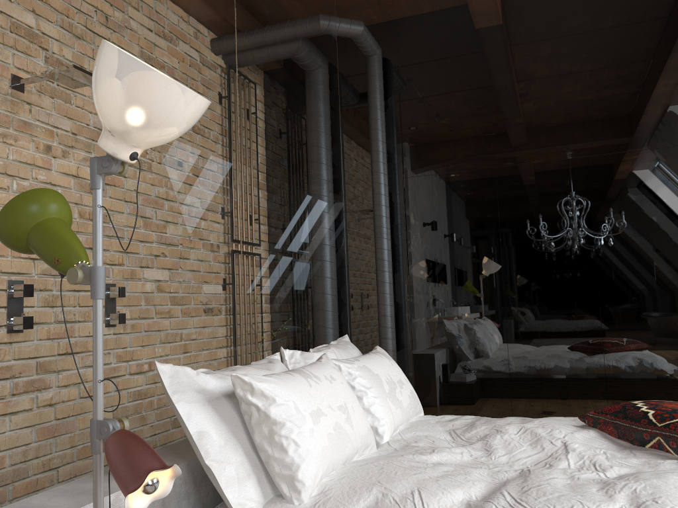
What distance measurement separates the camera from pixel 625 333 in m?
4.17

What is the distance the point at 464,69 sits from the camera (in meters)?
4.71

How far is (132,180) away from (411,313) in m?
3.09

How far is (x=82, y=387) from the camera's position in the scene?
174 cm

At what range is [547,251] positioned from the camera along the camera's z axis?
439 cm

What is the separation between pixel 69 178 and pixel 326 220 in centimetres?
209

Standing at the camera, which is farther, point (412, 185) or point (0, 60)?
point (412, 185)

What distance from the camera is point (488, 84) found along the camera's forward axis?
15.2ft

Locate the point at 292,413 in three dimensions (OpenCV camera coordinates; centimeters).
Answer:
(-14, 48, 178)

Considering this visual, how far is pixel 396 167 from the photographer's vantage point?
4.85 m

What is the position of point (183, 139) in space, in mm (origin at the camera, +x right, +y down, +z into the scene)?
(-612, -453, 2316)

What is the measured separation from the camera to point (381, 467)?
1.89m

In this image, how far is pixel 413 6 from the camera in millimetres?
4747

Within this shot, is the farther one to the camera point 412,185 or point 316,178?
point 412,185

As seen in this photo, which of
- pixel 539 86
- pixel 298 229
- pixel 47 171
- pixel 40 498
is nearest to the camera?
pixel 40 498

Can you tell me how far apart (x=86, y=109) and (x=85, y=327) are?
68 centimetres

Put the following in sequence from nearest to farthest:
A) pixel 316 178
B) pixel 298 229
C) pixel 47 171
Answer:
1. pixel 47 171
2. pixel 298 229
3. pixel 316 178

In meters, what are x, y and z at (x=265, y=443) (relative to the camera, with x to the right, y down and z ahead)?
(-0.22, 0.56, 1.73)

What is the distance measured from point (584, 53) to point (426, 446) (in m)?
3.46

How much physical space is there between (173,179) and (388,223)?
8.55ft

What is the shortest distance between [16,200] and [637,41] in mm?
4367

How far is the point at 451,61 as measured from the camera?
4758 mm

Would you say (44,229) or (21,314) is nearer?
(44,229)
